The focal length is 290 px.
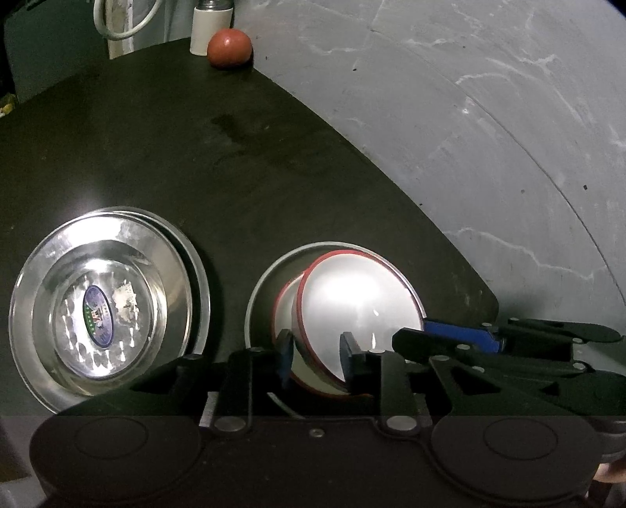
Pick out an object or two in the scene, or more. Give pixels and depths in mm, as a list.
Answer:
- reddish round ball (229, 49): 332 mm

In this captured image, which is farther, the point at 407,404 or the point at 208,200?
the point at 208,200

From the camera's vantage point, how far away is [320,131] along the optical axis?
1.143ft

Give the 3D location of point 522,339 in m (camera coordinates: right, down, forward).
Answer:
(0.125, 0.046, 0.141)

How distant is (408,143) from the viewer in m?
0.301

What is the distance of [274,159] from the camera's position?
303mm

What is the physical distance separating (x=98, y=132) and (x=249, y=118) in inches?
7.82

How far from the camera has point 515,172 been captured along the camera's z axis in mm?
226

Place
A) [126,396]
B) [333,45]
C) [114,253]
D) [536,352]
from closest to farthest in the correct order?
[126,396]
[536,352]
[114,253]
[333,45]

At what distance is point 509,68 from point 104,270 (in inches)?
15.12

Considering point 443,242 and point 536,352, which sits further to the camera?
point 443,242

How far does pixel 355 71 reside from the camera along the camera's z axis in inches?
11.41

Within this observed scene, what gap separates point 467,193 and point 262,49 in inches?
14.45

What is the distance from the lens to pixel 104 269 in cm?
18.6

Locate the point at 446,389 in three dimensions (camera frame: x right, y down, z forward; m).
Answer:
(0.035, 0.034, 0.069)

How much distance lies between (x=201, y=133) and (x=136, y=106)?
0.122m

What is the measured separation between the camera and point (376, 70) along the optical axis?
27.1cm

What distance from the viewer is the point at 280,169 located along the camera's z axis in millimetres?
299
